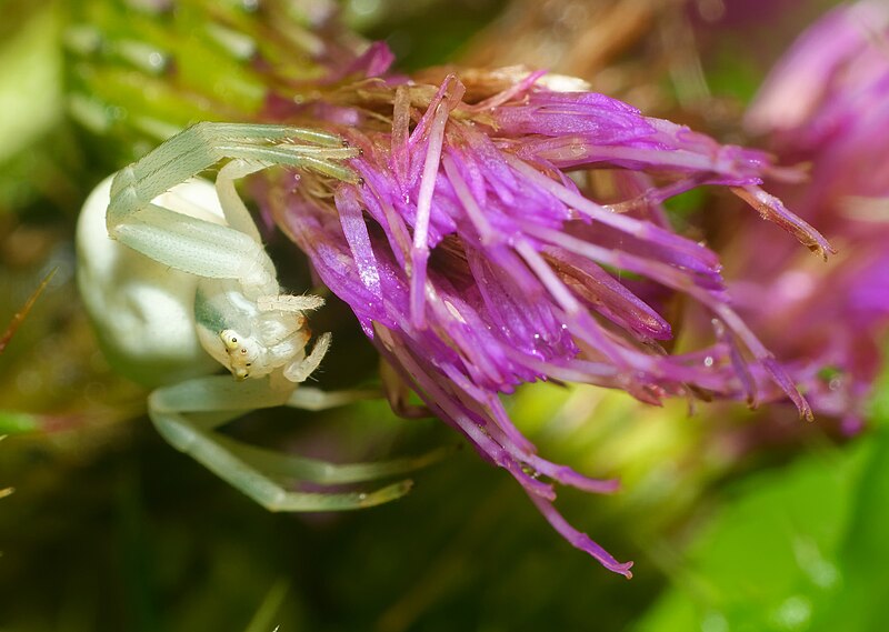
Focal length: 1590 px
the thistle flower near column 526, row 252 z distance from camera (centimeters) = 4
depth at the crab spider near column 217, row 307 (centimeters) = 5
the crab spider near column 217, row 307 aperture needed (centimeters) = 1
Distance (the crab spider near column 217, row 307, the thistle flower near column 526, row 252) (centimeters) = 1
